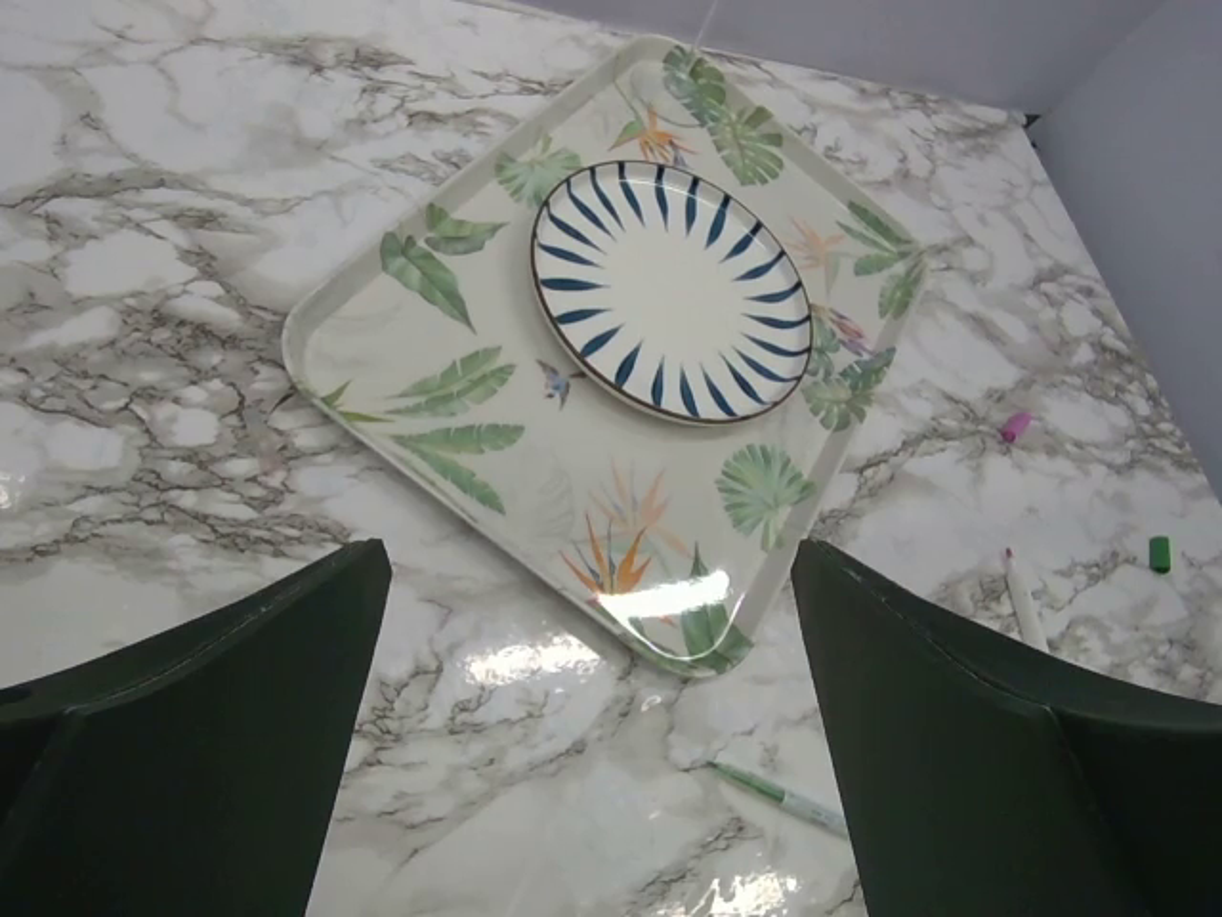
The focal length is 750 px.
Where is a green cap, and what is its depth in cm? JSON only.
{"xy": [1159, 545], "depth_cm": 60.9}
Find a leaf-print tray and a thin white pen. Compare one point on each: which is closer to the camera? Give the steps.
Leaf-print tray: at (659, 524), depth ≈ 43.5 cm
Thin white pen: at (1016, 577), depth ≈ 53.6 cm
Compare the depths: 43.5 < 53.6
Closer to the camera: leaf-print tray
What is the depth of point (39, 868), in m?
0.066
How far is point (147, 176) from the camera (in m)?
0.406
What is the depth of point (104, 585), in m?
0.324
